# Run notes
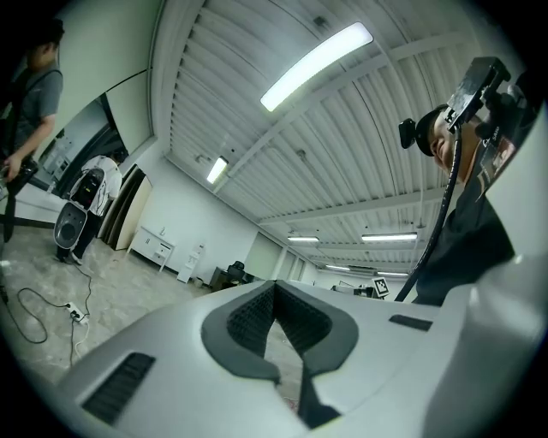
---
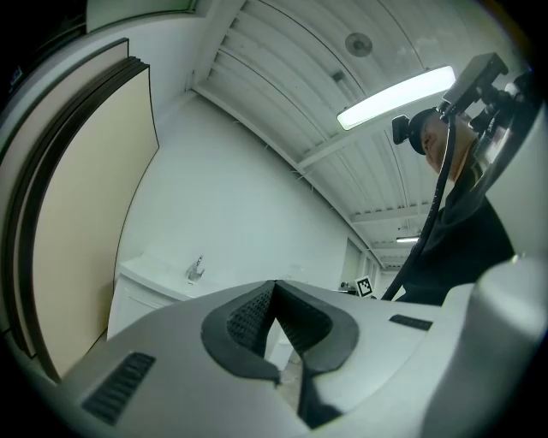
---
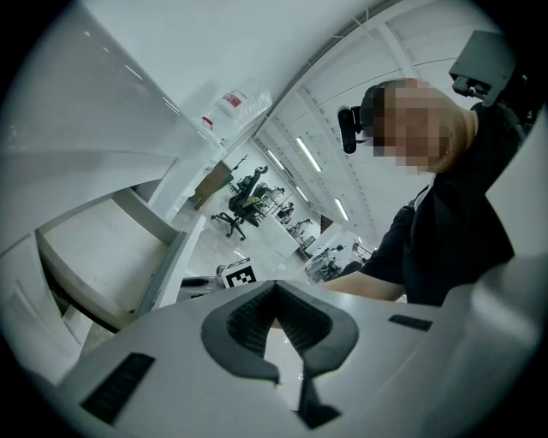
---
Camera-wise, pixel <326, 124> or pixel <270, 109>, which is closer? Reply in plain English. Pixel <326, 124> is in front.
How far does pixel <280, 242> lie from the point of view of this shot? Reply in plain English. Its depth is about 3.83 m.
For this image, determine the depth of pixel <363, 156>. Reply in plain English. Approximately 2.32 m.
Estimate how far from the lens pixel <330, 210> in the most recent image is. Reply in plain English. That's 5.51 m.
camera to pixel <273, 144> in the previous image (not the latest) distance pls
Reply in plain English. About 1.74 m.
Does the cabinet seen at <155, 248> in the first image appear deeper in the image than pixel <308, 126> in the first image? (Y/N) Y.
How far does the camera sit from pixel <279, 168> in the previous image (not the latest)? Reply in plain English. Pixel <279, 168> in the previous image (not the latest) sits about 1.99 m away.
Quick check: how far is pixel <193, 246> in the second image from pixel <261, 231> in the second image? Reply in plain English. The distance is about 0.83 m.
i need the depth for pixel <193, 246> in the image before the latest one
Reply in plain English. Depth: 1.18 m.
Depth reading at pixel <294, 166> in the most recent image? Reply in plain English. It's roughly 5.18 m from the lens.
